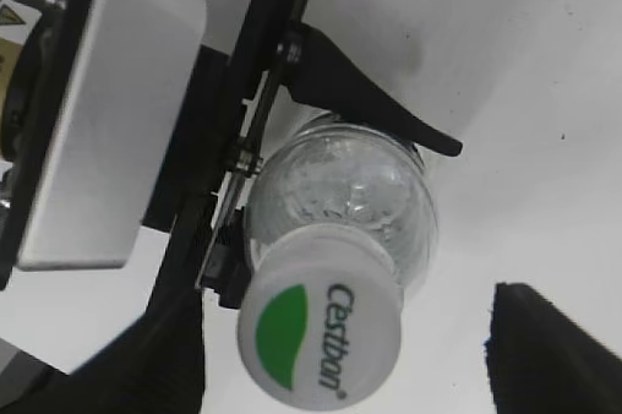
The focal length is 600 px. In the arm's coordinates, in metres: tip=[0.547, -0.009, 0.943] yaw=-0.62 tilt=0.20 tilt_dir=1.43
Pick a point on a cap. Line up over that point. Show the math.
Cap: at (317, 330)
Going straight down, the gripper lands at: (348, 331)
Offset right in the image ≈ -0.005 m
Offset up in the image ≈ 0.005 m
Image right, in the arm's axes = (cos(yaw), sin(yaw)) = (cos(-0.62), sin(-0.62)) = (0.814, -0.581)
Image up, in the arm's axes = (-sin(yaw), cos(yaw)) = (0.581, 0.814)
Move = offset right * image right + offset up * image up = -0.005 * (0.814, -0.581) + 0.005 * (0.581, 0.814) = (-0.001, 0.007) m
New position = tip + move = (0.547, -0.009) + (-0.001, 0.007) = (0.546, -0.002) m
Length of the move = sqrt((-0.001)^2 + 0.007^2) = 0.007 m
Lined up before the move (within 0.02 m)? 0.007 < 0.02, so yes
